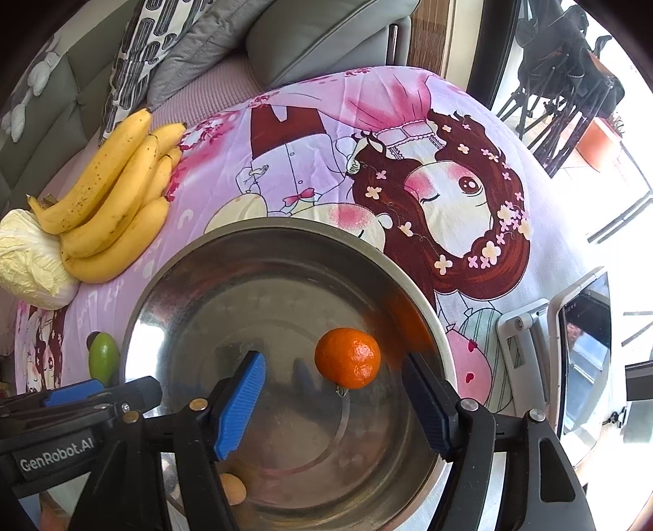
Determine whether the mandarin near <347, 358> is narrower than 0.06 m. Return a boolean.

true

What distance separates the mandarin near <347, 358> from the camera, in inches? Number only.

5

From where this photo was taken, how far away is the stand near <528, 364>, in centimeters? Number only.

13

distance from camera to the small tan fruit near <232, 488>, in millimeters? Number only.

129

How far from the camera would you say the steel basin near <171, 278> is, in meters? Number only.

0.16

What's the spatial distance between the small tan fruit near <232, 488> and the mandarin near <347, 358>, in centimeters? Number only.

14

